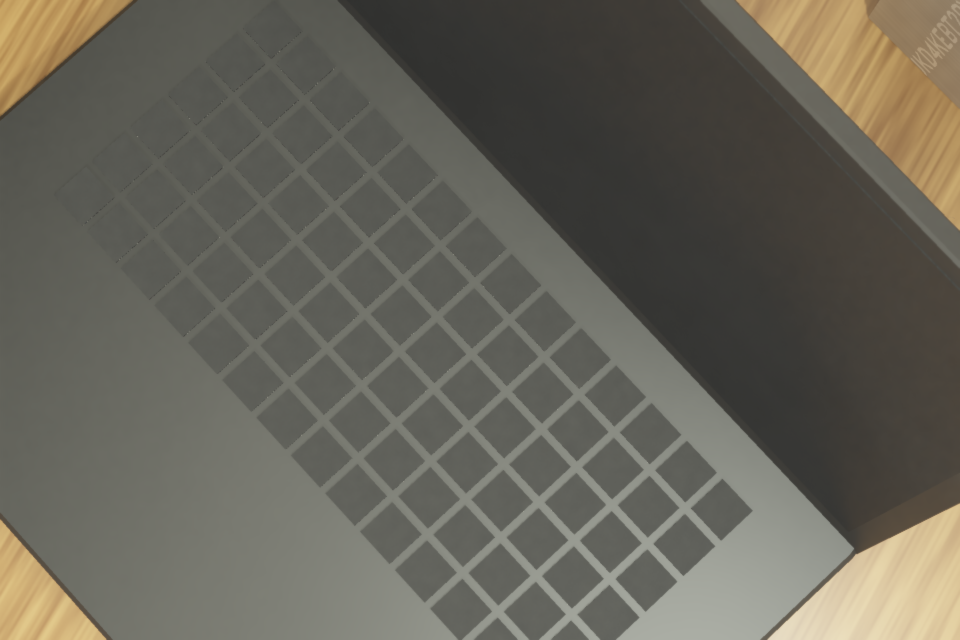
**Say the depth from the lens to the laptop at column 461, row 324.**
about 0.740 meters

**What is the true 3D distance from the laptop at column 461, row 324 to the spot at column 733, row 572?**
about 0.135 meters

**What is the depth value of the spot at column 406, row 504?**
about 0.731 meters

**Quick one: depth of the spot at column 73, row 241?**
about 0.746 meters

